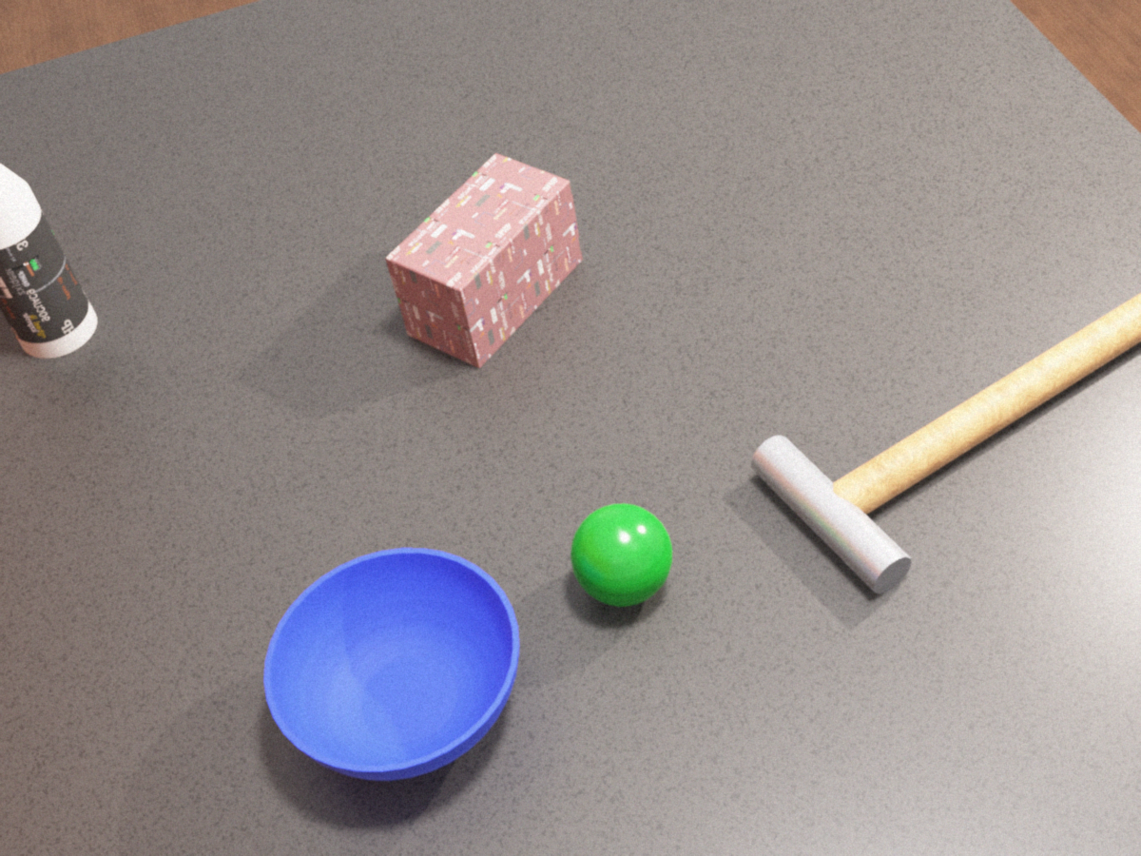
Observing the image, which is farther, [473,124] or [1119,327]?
[473,124]

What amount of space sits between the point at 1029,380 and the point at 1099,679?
0.621 ft

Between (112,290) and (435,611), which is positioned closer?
(435,611)

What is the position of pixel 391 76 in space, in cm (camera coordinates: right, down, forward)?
(-14.5, -28.5, 118.2)

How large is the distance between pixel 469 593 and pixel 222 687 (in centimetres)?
15.1

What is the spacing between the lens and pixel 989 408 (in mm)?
852

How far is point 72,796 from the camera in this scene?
78.8 centimetres

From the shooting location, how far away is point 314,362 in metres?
0.980

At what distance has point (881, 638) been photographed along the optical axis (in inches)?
31.09

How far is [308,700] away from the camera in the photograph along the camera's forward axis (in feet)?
2.577

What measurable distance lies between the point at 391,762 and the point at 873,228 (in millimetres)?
492

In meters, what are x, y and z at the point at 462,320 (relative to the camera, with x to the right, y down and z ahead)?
(-0.069, -0.069, 0.927)

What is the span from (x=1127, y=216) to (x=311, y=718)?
0.623 meters

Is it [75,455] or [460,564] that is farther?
[75,455]

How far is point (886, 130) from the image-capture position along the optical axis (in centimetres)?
106.3

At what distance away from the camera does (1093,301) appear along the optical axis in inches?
36.62

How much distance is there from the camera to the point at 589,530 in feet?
2.610
